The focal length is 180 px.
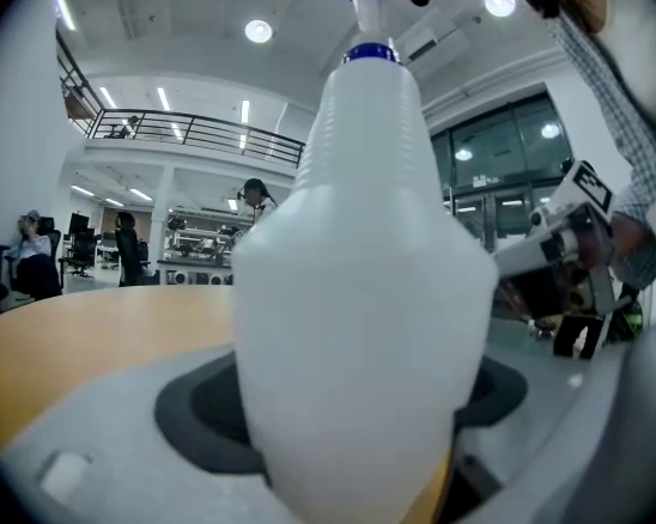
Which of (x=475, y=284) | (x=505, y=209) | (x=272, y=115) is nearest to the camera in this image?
(x=475, y=284)

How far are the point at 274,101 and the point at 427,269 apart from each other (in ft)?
17.281

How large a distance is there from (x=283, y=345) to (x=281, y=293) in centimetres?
3.5

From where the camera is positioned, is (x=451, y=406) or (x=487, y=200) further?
(x=487, y=200)

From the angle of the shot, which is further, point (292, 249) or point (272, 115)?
point (272, 115)

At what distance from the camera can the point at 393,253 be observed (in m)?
0.103

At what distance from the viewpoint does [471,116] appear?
2.233m

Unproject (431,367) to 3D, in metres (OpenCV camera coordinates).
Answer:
(0.070, 0.075, 0.105)

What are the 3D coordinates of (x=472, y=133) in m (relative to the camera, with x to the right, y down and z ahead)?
(2.749, -2.461, 2.372)

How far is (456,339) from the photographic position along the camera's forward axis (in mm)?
104

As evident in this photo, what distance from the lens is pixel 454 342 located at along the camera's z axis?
104 mm

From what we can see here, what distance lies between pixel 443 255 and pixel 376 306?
0.054 meters

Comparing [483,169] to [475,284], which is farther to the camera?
[483,169]

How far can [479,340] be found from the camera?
105mm

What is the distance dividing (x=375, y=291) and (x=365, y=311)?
1.4cm

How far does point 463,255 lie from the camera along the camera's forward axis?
101mm

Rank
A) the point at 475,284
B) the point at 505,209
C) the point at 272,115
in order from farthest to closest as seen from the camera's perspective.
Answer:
1. the point at 272,115
2. the point at 505,209
3. the point at 475,284

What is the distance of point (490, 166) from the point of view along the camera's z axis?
2185mm

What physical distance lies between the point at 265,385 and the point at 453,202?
3744mm

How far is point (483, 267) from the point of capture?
10.2 cm

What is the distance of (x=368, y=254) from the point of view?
0.105 m

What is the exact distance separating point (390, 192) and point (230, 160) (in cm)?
338.1

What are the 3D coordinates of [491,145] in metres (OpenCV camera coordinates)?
(2.866, -2.044, 2.099)
